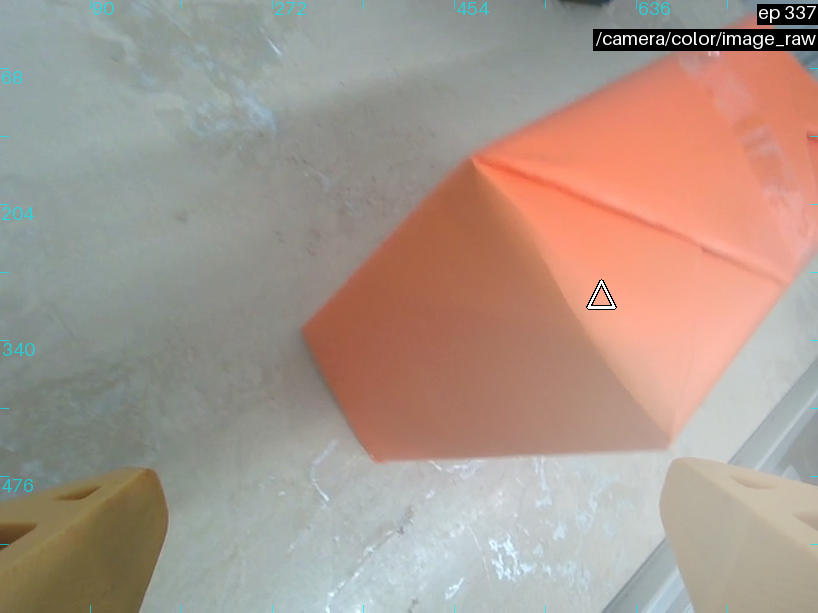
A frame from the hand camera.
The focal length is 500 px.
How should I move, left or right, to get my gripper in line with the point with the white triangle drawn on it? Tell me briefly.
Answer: Going by the photo, right.
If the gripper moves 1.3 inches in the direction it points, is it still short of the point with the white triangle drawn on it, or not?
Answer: Nope.
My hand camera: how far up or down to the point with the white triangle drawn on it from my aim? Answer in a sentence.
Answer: It's 1.2 inches up.
